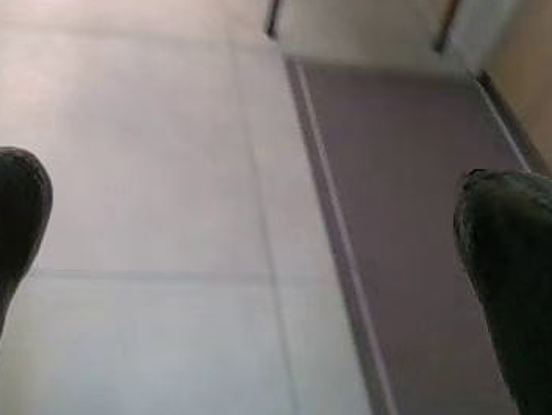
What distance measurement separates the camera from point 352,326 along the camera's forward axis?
1031mm

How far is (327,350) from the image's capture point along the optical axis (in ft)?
3.262

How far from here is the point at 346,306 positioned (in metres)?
1.050

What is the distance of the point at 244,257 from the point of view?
1.050 meters

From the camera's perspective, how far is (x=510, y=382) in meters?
0.095

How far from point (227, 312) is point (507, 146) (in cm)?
77.5

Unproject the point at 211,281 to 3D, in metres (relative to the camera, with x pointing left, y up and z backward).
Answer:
(0.102, -0.113, -1.006)

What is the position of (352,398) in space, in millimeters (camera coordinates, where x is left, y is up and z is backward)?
(-106, -270, -963)

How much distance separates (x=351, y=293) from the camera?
106.6cm

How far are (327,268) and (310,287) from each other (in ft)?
0.168

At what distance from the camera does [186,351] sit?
36.54 inches

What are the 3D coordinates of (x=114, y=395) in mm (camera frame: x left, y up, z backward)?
(219, -252, -867)

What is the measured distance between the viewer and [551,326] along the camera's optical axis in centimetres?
8.2

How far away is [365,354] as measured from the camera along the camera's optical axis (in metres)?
1.006

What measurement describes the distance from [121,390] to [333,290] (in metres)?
0.374
